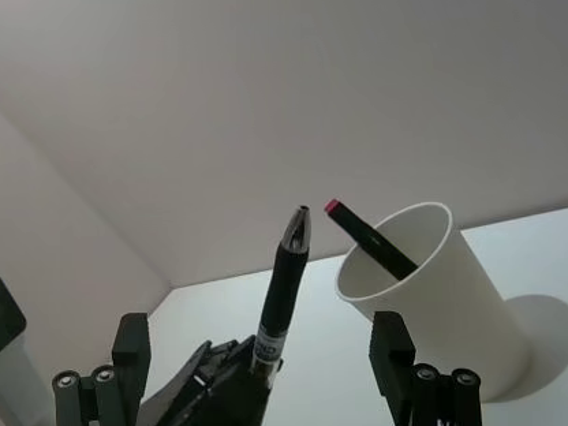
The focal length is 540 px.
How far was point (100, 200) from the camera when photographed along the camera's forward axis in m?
1.00

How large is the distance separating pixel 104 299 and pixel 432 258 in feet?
2.72

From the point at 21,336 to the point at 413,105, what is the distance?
0.36 m

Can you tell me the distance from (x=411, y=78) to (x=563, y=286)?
199mm

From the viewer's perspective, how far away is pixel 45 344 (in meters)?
0.92

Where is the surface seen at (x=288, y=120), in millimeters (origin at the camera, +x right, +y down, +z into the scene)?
(4, -99, 579)

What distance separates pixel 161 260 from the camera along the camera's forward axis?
1.04m

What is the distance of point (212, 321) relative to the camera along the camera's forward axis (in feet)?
2.65

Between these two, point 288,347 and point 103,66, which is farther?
point 103,66

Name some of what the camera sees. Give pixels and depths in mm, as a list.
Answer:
- pen holder [436, 283]: 317 mm

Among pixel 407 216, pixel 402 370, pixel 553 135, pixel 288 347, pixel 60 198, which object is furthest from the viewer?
pixel 60 198

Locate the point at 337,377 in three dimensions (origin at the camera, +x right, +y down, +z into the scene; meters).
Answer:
(0.048, 0.148, 0.489)

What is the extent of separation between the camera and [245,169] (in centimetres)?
68.4

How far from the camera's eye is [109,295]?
40.05 inches

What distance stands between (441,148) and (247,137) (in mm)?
230

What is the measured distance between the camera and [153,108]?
69.6 centimetres

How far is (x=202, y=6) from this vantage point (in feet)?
1.73

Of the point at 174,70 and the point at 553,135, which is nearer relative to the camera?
the point at 553,135
